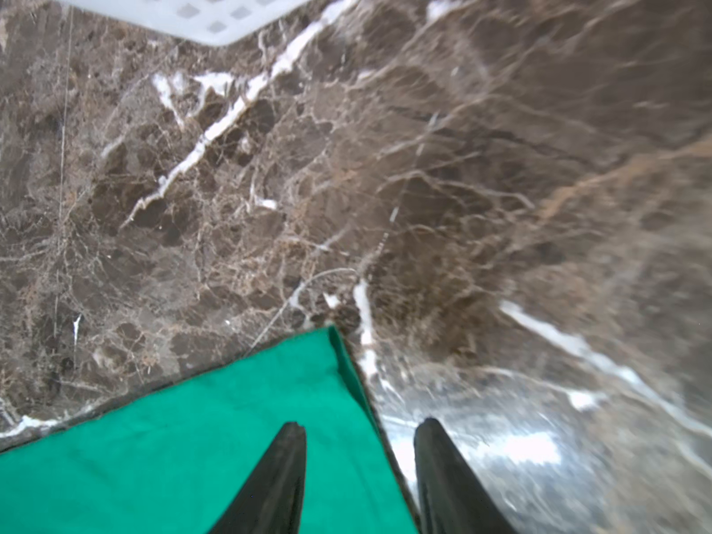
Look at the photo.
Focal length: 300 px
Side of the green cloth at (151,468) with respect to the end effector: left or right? Left.
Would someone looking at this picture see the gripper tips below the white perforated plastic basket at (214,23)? Yes.
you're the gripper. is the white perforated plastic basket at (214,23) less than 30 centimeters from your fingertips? Yes.
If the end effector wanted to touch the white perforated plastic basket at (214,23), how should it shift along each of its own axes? Left 52 millimeters; up 112 millimeters; forward 66 millimeters.
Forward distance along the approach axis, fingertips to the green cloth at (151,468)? 38 millimeters.
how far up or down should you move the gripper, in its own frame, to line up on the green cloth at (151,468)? Down 80 millimeters.
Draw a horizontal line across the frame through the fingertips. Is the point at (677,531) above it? No.
